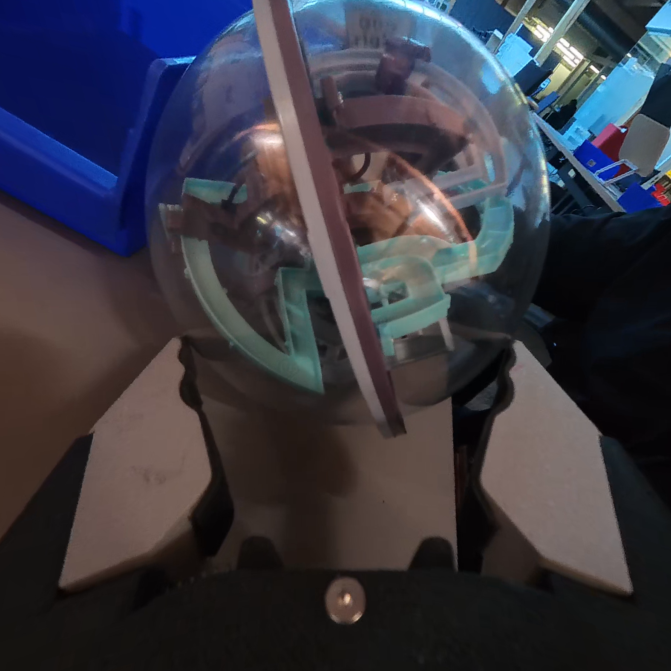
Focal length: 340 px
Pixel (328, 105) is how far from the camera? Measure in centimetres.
approx. 9.1 cm
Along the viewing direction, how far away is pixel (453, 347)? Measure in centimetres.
approx. 10.1 cm
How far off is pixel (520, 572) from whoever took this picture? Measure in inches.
approx. 2.3 in
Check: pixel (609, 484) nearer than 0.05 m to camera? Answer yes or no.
no
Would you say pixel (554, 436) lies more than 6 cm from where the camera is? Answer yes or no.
yes
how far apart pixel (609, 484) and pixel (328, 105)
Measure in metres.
approx. 0.109 m
